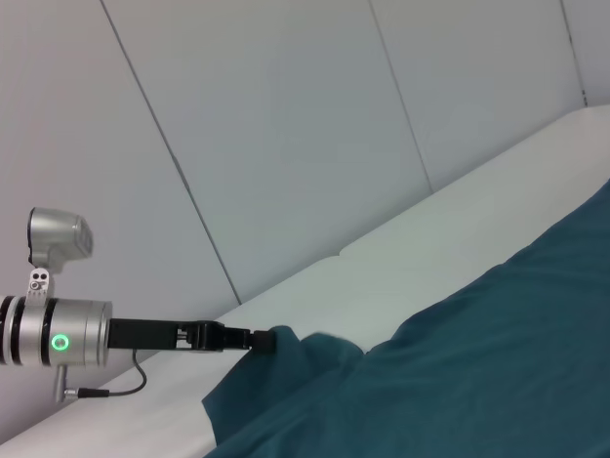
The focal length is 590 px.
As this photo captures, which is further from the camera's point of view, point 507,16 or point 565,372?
point 507,16

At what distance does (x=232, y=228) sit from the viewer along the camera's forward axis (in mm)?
873

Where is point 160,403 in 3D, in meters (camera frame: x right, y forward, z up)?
(-0.162, 0.668, -0.196)

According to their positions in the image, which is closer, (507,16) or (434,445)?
(434,445)

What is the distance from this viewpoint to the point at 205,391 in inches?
25.57

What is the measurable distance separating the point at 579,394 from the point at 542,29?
0.858 metres

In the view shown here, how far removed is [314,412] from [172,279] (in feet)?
1.346

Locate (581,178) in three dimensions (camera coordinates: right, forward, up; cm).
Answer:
(36.8, 79.2, 6.8)

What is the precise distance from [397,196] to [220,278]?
331mm

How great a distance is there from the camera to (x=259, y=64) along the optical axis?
86.3 cm

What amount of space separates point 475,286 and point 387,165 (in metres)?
0.408

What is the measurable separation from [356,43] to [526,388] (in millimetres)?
645

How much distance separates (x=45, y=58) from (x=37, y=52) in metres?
0.011

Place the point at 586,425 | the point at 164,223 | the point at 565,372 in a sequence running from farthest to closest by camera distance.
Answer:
1. the point at 164,223
2. the point at 565,372
3. the point at 586,425

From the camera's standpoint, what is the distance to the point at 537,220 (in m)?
0.720

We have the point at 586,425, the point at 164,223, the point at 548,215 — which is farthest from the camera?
the point at 164,223

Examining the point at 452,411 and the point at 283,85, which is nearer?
the point at 452,411

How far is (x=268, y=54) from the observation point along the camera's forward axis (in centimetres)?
86.7

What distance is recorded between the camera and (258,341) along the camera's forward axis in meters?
0.551

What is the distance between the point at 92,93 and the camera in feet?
2.530

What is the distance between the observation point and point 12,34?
723mm

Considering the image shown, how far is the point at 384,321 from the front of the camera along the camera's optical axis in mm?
632

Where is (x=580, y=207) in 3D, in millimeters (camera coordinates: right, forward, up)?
(321, 691, 25)
